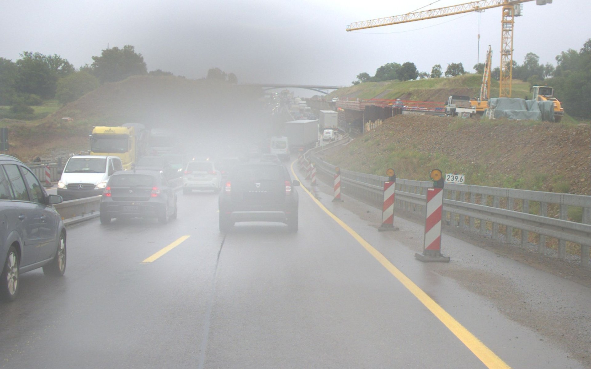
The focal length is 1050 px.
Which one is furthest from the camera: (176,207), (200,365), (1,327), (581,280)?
(176,207)

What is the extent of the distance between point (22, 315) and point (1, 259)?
614 millimetres

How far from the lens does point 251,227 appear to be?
75.7 ft

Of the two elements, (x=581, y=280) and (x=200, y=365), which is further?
(x=581, y=280)

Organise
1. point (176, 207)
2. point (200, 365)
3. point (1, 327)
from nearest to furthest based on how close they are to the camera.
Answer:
1. point (200, 365)
2. point (1, 327)
3. point (176, 207)

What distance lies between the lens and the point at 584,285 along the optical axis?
1430 centimetres

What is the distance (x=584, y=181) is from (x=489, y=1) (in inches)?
934

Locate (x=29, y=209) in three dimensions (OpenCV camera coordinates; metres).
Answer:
(-2.65, 0.29, 10.57)

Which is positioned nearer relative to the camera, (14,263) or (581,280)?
(14,263)

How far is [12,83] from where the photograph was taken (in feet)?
34.0

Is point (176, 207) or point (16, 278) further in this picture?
point (176, 207)

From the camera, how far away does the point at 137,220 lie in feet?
85.9

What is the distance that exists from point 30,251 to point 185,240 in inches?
393

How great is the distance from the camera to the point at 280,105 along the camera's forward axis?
23051 mm

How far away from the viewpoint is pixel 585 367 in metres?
8.22

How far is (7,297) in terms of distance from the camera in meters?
10.9

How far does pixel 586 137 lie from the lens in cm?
4783

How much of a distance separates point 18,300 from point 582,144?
1581 inches

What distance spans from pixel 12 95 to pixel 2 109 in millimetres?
167

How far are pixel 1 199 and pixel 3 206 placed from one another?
135 millimetres

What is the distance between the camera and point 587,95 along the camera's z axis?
1658cm

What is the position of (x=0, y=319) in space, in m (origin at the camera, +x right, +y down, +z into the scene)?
(-2.86, 1.35, 10.30)

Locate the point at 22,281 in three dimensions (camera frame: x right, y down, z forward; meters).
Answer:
(-2.65, 0.98, 10.29)
